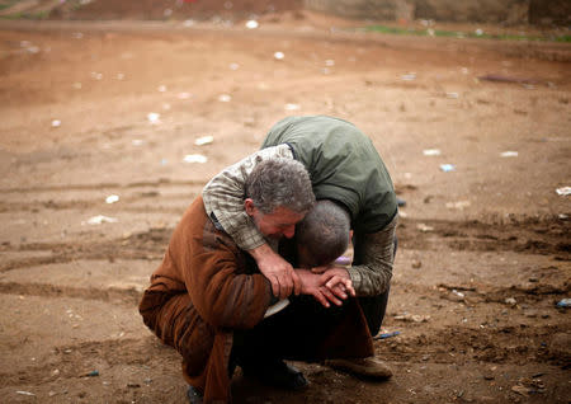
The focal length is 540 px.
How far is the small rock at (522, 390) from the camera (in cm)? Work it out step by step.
Edge pixels: (512, 386), (530, 393)
Physical size ≈ 9.0 cm
Size in the image = √((530 - 512)² + (393 - 386)²) = 19 px
Depth = focal length × physical size / size in the image = 540 × 9.0 / 19 = 255.8 cm
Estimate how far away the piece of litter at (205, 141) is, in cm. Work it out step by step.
Edge pixels: (194, 142), (213, 138)
Physical size ≈ 22.6 cm
Size in the image = √((213 - 194)² + (142 - 138)²) = 19 px
Depth = focal length × physical size / size in the image = 540 × 22.6 / 19 = 642.3 cm
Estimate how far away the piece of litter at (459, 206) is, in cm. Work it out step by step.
Edge pixels: (445, 205), (470, 205)
Physical size ≈ 20.2 cm
Size in the image = 470 - 445 = 25 px
Depth = focal length × physical size / size in the image = 540 × 20.2 / 25 = 436.3 cm
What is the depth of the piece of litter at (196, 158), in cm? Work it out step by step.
Edge pixels: (182, 158), (207, 158)
Physical size ≈ 26.1 cm
Size in the image = 207 - 182 = 25 px
Depth = focal length × physical size / size in the image = 540 × 26.1 / 25 = 563.8 cm
